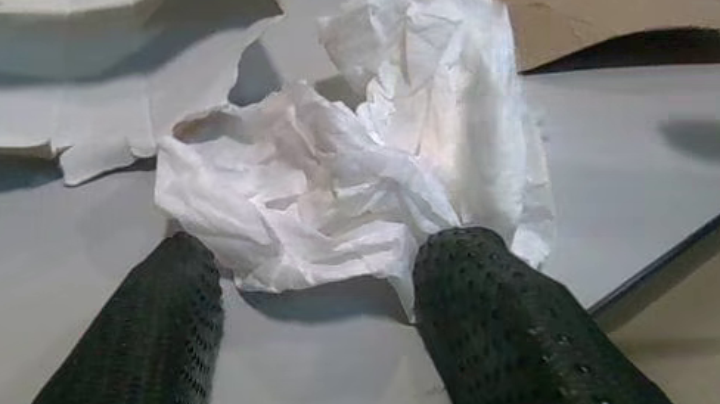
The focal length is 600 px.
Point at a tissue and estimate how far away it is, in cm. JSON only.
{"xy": [307, 192], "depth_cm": 10.9}
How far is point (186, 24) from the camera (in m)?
0.161
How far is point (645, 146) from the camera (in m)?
0.135
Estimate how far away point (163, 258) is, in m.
0.095
